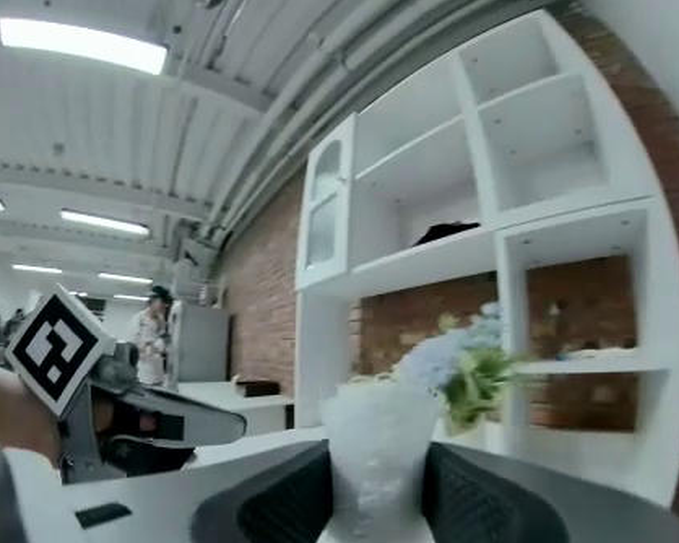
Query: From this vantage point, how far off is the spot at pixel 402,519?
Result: Roughly 7.0 cm
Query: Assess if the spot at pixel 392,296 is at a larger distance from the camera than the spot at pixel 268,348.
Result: No
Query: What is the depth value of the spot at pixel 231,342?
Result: Roughly 264.4 cm
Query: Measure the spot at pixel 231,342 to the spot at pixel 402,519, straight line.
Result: Roughly 294.3 cm
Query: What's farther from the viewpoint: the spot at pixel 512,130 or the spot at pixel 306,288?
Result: The spot at pixel 306,288
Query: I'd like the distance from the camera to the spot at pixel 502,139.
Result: Roughly 53.9 cm
